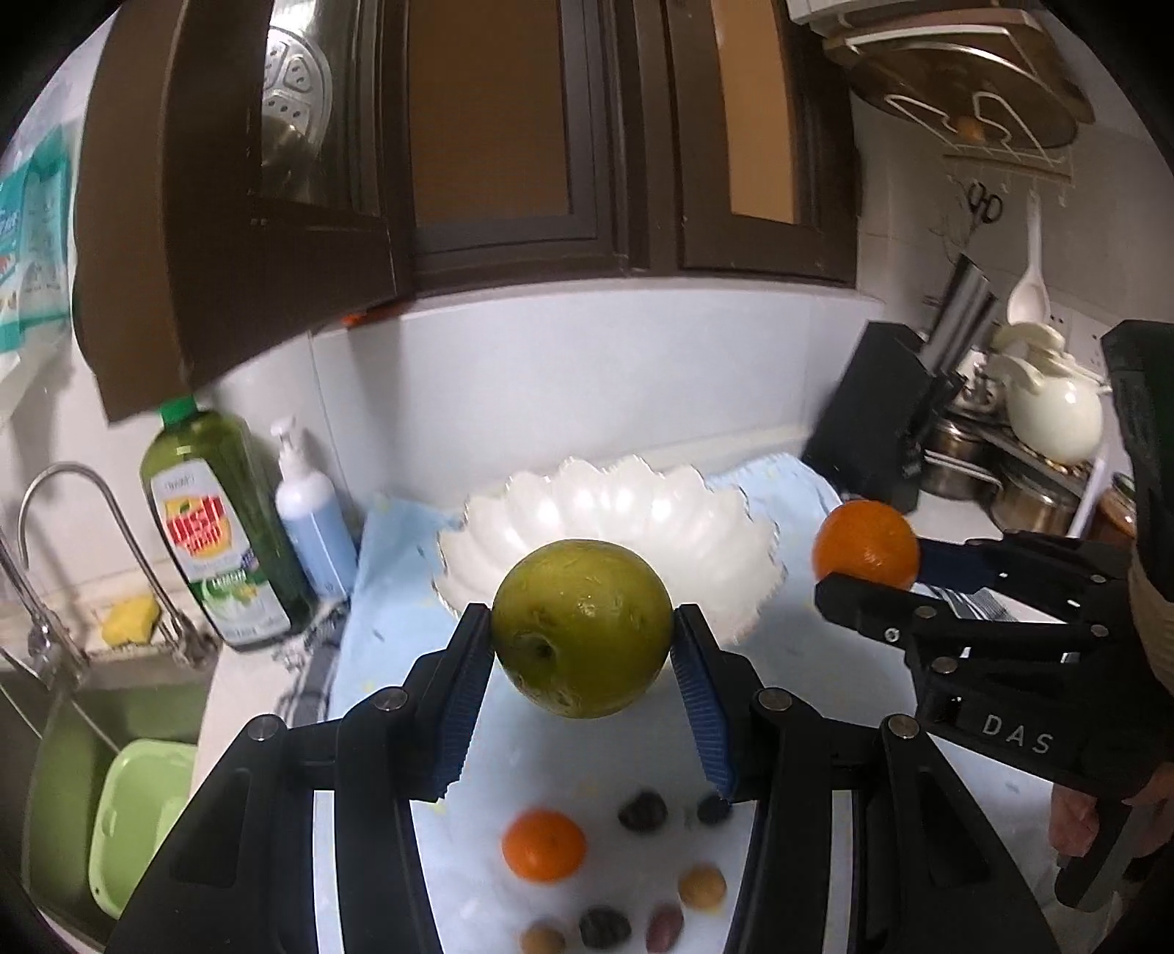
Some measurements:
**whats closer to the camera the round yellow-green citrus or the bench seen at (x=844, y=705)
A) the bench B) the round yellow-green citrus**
B)

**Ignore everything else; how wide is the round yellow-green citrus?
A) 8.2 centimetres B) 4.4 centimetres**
B)

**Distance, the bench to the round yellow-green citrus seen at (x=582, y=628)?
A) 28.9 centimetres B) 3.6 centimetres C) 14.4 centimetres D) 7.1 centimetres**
A)

